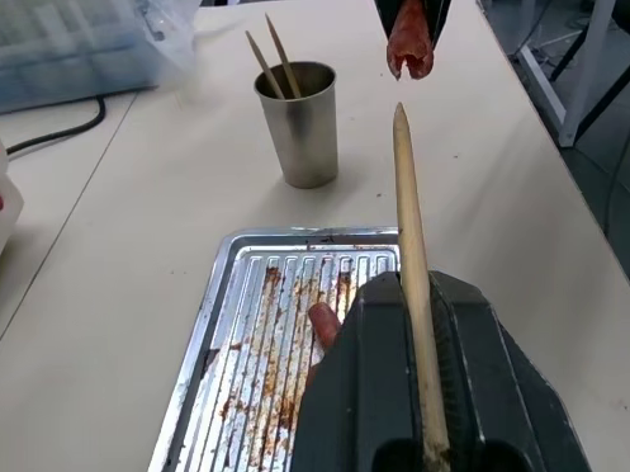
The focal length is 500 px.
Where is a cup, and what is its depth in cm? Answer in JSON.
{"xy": [302, 123], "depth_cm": 36.3}
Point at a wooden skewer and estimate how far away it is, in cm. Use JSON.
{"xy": [420, 292], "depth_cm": 8.5}
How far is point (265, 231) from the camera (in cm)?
35.3
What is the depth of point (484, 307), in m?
0.08
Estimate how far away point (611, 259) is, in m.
0.34
